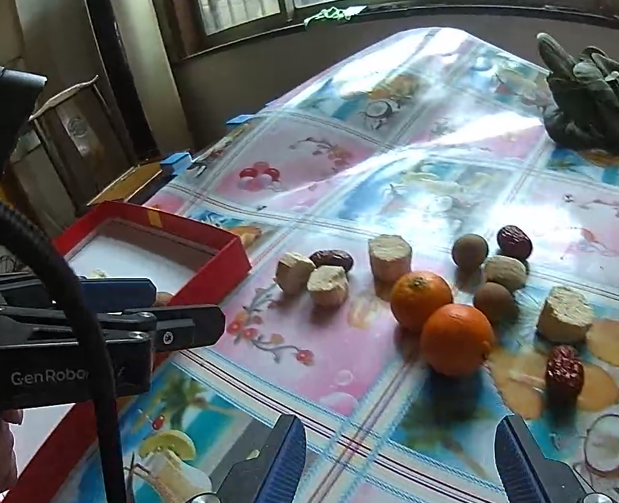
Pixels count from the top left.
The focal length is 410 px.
Quick one: depth of the spot at pixel (87, 409)?
a. 32.7 centimetres b. 21.1 centimetres
Answer:
b. 21.1 centimetres
Could you tell me how far apart the spot at pixel (204, 483) and the spot at pixel (334, 180) really are?
a. 149.0 centimetres b. 87.0 centimetres c. 50.8 centimetres d. 29.6 centimetres
Answer:
d. 29.6 centimetres
Distance of the spot at pixel (610, 90) relative to the spot at pixel (491, 89)?
a. 27.8 centimetres b. 9.7 centimetres c. 16.4 centimetres d. 47.0 centimetres
Answer:
c. 16.4 centimetres
Let me know the depth of the spot at pixel (180, 192).
a. 44.3 centimetres b. 88.3 centimetres
Answer:
a. 44.3 centimetres
